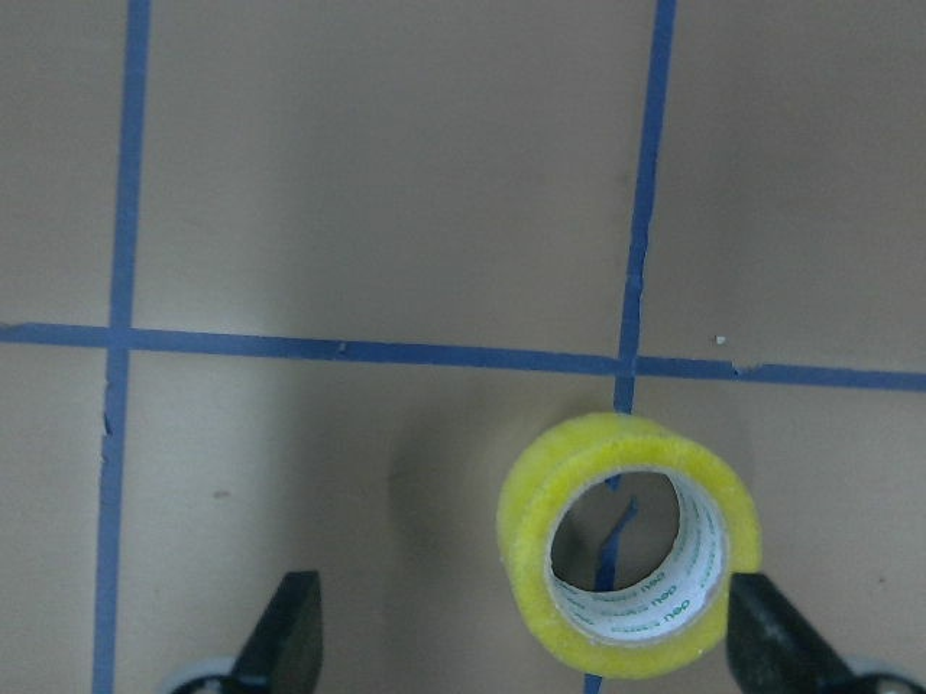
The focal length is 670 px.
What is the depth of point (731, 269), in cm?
32.1
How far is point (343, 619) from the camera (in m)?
0.32
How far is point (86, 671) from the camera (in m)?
0.31
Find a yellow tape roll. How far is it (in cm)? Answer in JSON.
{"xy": [644, 629], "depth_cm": 29.1}
